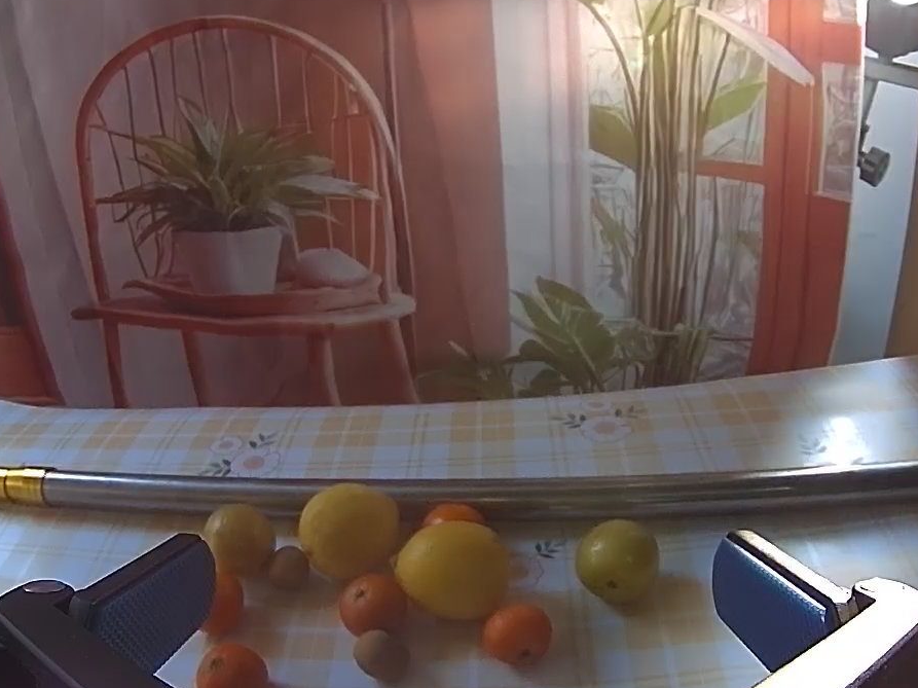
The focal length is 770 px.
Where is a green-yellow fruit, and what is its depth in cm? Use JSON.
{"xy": [616, 560], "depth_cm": 40.3}
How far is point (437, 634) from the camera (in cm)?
41.4
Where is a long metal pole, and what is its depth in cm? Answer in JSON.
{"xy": [90, 491], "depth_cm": 50.9}
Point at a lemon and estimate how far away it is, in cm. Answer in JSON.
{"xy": [347, 528], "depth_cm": 43.5}
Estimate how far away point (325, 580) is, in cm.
45.4
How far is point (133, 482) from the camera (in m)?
0.508
